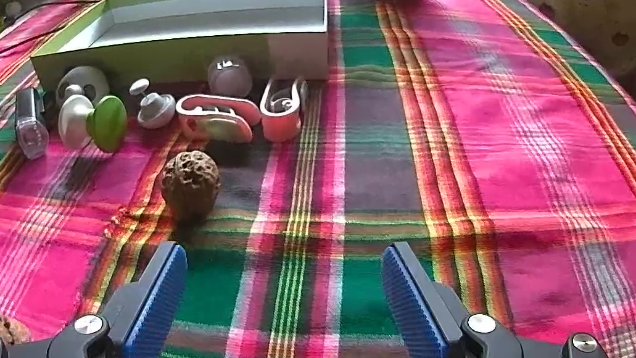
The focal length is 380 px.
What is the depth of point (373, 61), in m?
0.267
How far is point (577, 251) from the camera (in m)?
0.130
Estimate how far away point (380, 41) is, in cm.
29.3
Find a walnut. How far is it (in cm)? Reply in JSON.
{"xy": [189, 179], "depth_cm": 16.3}
